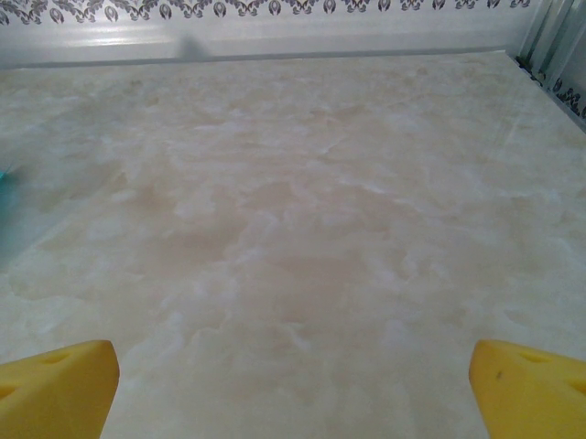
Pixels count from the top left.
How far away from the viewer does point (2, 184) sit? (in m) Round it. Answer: 0.26 metres
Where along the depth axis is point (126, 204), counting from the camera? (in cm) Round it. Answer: 25 centimetres
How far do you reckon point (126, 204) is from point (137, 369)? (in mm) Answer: 120 millimetres
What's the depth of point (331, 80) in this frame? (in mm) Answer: 360 millimetres
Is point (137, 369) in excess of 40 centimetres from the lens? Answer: no
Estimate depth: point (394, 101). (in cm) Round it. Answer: 33 centimetres
